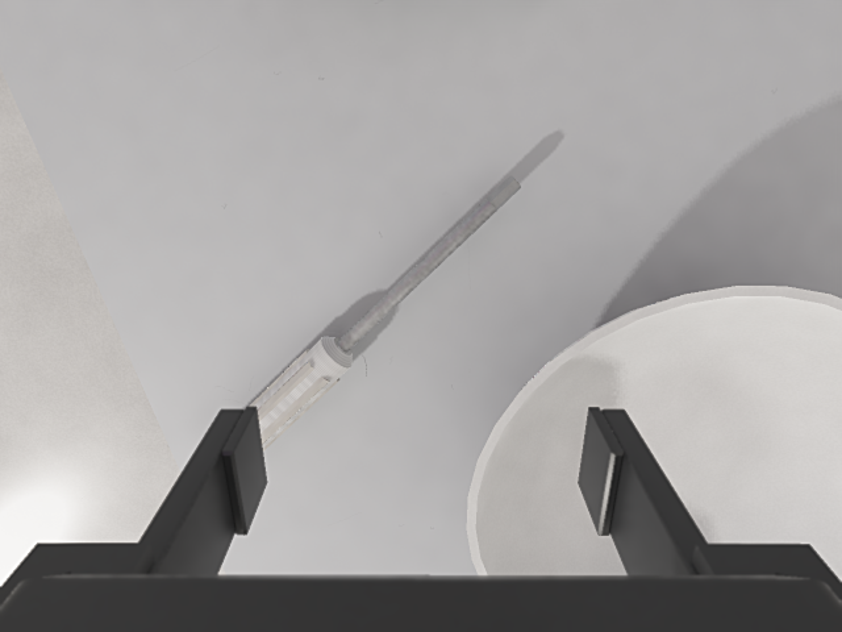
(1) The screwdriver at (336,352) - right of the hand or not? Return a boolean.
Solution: false
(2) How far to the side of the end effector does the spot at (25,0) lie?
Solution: left by 11.1cm
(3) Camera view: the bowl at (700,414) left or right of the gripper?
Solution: right
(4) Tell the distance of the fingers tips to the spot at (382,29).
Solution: 11.7cm
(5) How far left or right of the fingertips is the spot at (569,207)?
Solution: right by 4.7cm
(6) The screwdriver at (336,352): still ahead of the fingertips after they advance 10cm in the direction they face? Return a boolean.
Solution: false
